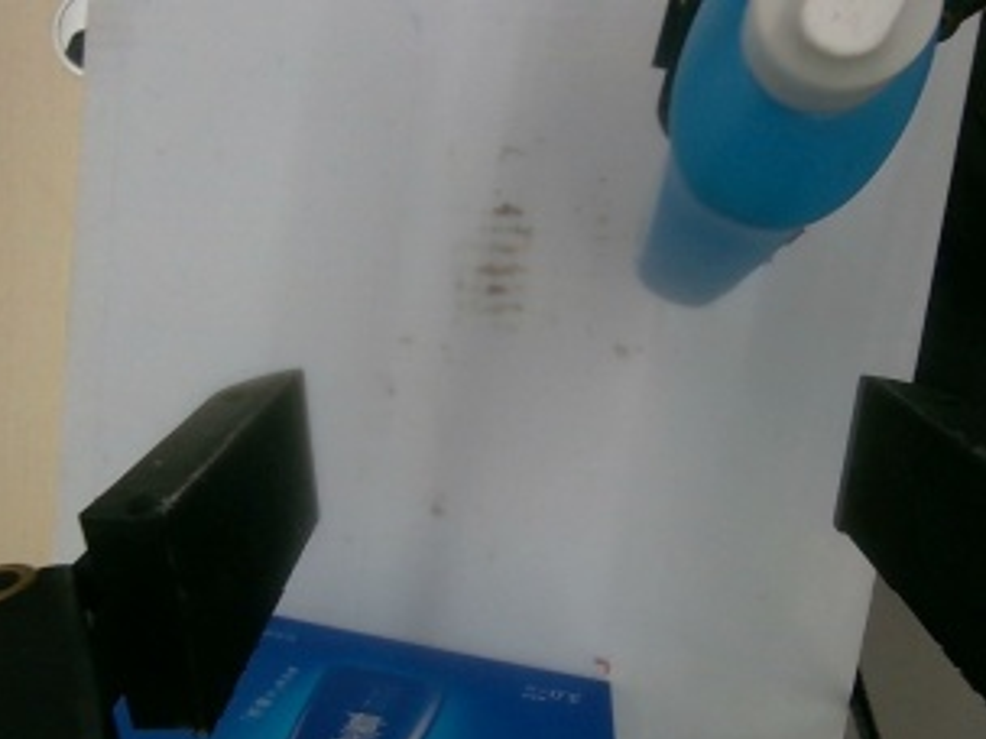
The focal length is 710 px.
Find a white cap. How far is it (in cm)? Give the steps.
Pixel: (828, 46)
Opposite edges: (747, 56), (916, 56)
Apparent size = 916 − 747 = 169 px
Actual size ≈ 3.0 cm
Distance = focal length × actual size / apparent size = 710 × 3.0 / 169 = 12.6 cm
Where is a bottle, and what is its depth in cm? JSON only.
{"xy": [799, 79], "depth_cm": 12.9}
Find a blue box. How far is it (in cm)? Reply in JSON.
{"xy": [361, 704], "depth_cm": 35.1}
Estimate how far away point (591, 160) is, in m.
0.396
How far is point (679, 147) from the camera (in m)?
0.165
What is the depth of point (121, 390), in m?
0.433
